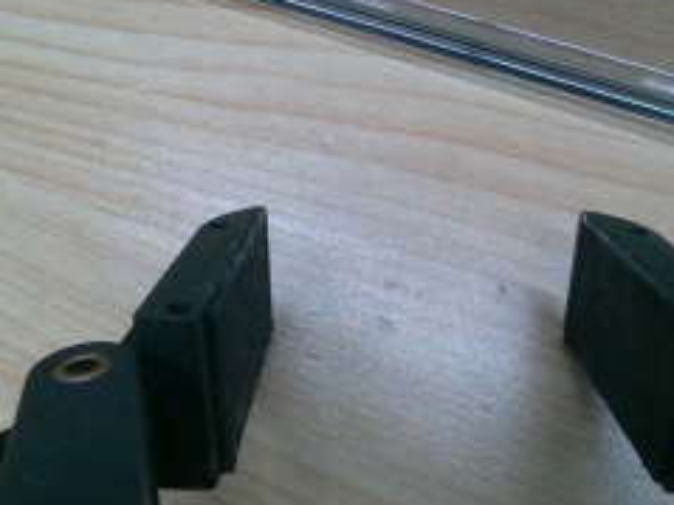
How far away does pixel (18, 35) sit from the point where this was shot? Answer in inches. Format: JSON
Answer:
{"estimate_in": 5.7}
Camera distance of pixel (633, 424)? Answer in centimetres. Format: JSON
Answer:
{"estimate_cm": 7.2}
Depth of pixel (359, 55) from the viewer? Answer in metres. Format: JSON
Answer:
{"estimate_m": 0.138}
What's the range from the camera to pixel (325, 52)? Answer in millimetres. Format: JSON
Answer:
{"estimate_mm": 139}
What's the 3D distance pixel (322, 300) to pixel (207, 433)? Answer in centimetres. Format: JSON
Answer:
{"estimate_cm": 4.7}
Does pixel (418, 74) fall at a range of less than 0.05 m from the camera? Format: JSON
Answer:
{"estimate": false}
